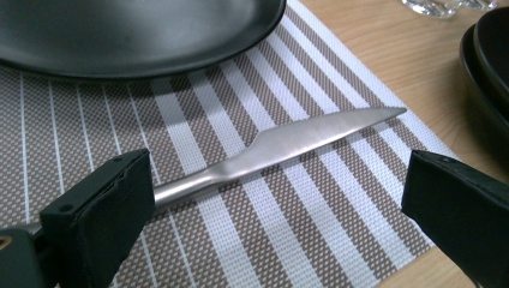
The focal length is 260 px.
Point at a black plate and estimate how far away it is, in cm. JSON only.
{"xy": [481, 90], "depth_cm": 15.1}
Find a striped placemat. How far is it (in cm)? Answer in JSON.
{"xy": [304, 226], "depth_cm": 11.8}
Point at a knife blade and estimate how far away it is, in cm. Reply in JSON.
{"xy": [281, 142], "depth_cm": 13.6}
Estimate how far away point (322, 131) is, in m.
0.143
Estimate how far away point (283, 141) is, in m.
0.137
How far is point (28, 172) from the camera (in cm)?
11.4
